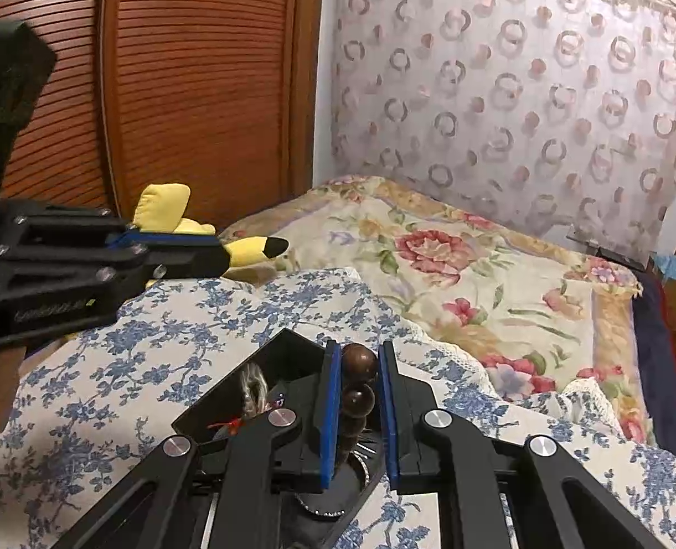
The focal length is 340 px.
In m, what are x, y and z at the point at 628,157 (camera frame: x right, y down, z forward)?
(1.539, -0.624, 1.242)

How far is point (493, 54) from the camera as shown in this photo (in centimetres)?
142.7

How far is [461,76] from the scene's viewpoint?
158.1 centimetres

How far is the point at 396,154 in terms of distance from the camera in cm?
202.5

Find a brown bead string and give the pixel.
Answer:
(357, 381)

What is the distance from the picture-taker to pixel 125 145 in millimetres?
702

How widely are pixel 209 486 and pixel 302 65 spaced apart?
143.9 cm

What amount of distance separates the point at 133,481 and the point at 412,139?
2115mm

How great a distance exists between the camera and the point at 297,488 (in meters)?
0.07

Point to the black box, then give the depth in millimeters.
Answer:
[273, 353], 273 millimeters

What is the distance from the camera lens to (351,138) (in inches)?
84.01

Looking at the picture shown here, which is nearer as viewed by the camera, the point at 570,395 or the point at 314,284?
the point at 570,395

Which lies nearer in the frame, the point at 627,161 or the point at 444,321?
the point at 444,321

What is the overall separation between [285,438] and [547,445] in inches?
2.45

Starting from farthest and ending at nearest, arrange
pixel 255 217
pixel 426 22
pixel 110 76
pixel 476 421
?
1. pixel 426 22
2. pixel 255 217
3. pixel 110 76
4. pixel 476 421

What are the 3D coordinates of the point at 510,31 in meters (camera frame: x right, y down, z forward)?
(0.898, -1.301, 1.305)

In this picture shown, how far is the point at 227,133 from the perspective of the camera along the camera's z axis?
100.2 cm

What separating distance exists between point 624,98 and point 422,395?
201.8 centimetres

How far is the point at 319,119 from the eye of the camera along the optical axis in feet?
6.95
